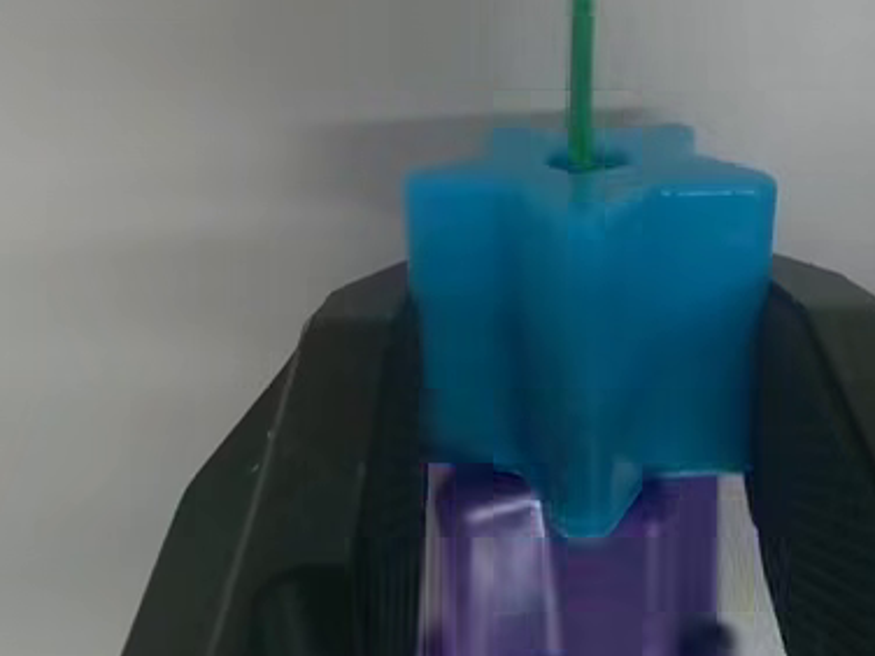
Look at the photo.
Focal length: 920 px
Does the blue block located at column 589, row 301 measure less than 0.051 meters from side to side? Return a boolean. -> True
